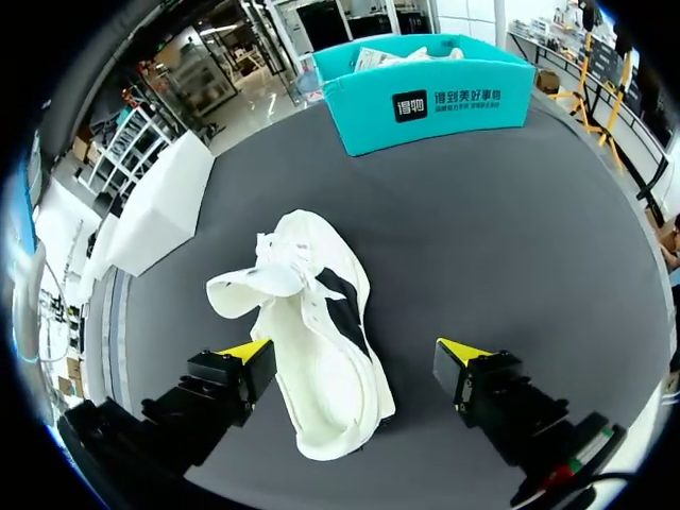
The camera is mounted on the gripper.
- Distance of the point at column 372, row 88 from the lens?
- Approximately 25.2 cm.
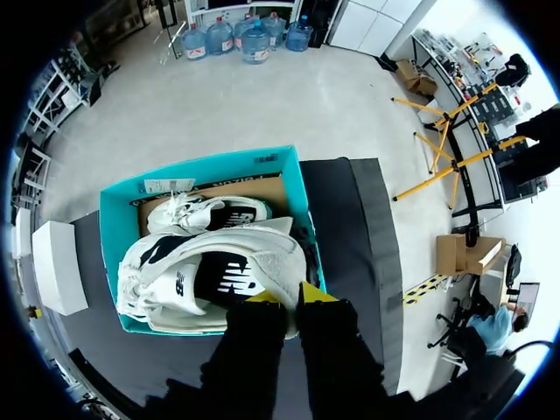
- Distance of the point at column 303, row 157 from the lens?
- Approximately 130.4 cm.
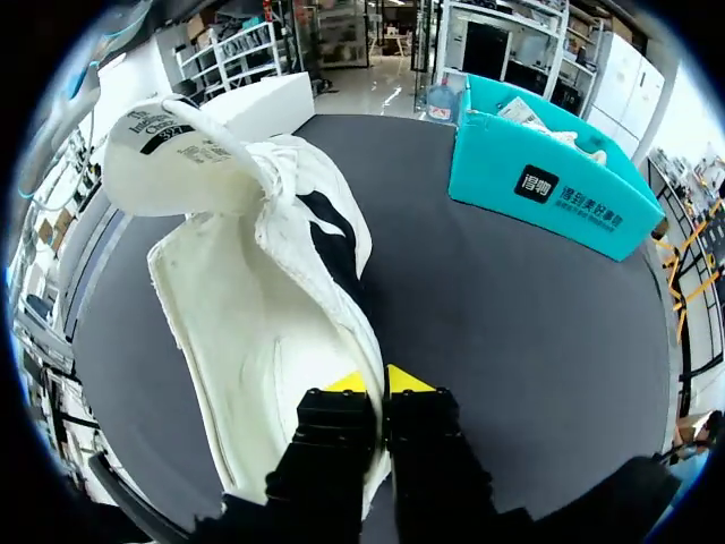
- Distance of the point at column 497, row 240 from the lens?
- Approximately 31.4 cm.
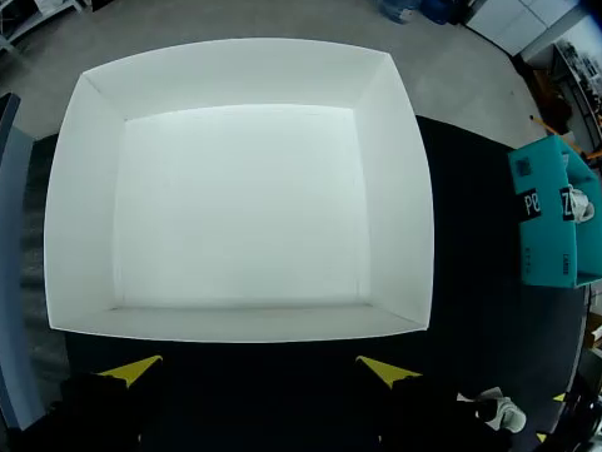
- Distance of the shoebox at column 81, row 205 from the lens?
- Approximately 23.6 cm.
